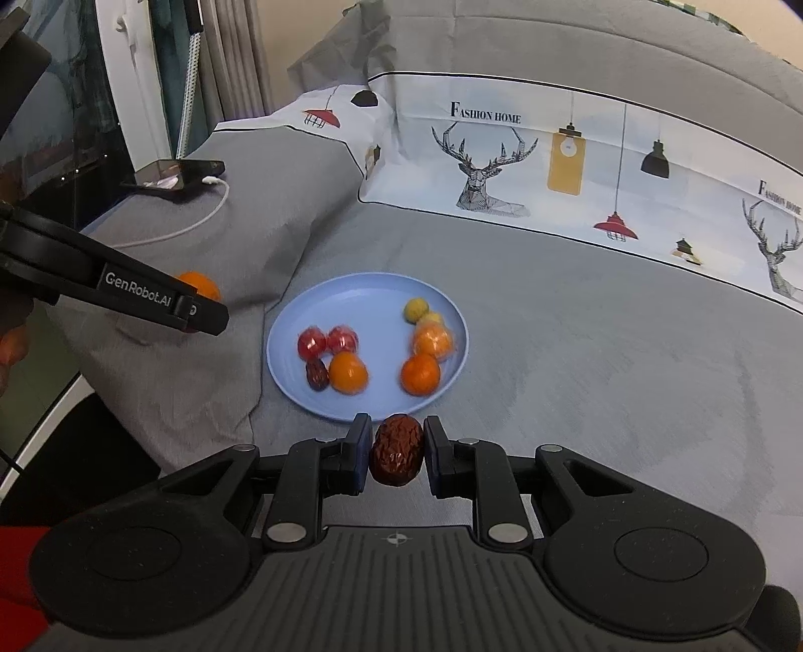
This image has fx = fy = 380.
Q: If someone wrongly assumed the wrinkled brown date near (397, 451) and the small yellow-green fruit near (416, 309) were equally far from the camera, would they overestimate or underestimate how big the small yellow-green fruit near (416, 309) is compared with the wrinkled brown date?
Options: underestimate | overestimate
A: underestimate
Q: Calling sorted(objects, key=lambda o: o.y) on pixel coordinates with y pointing down, which is first, the wrinkled brown date or the small yellow-green fruit near (416, 309)?
Options: the wrinkled brown date | the small yellow-green fruit
A: the small yellow-green fruit
Q: Sorting by position in the frame with the highest in the image listed first, which of the wrinkled brown date or the small yellow-green fruit near (416, 309) comes first?
Options: the small yellow-green fruit | the wrinkled brown date
A: the small yellow-green fruit
